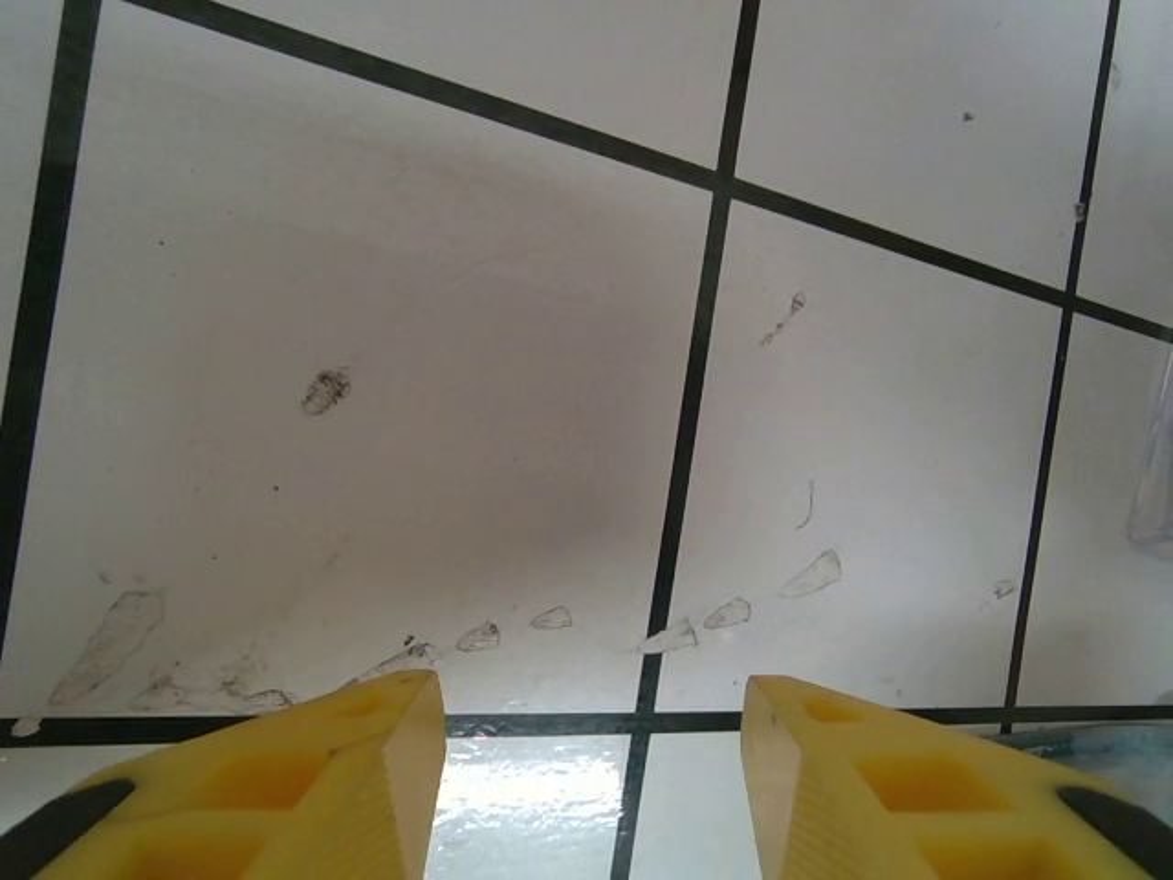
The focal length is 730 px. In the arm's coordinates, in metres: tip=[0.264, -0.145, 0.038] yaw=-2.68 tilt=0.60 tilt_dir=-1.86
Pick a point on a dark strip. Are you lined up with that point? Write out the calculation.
Dark strip: pixel (43, 310)
Spot straight below the gripper: (514, 641)
Gap right in the picture ≈ -0.065 m
Gap up in the picture ≈ 0.052 m
Picture right, in the arm's axes = (cos(yaw), sin(yaw)) = (cos(-2.68), sin(-2.68)) = (-0.895, -0.445)
Picture up, in the arm's axes = (-sin(yaw), cos(yaw)) = (0.445, -0.895)
Move = gap right × picture right + gap up × picture up = -0.065 × (-0.895, -0.445) + 0.052 × (0.445, -0.895) = (0.081, -0.018) m
New position = tip + move = (0.264, -0.145) + (0.081, -0.018) = (0.345, -0.163) m
Distance to move = √(0.081² + (-0.018)²) = 0.083 m
Lined up (within 0.02 m)? 0.083 ≥ 0.02, so no
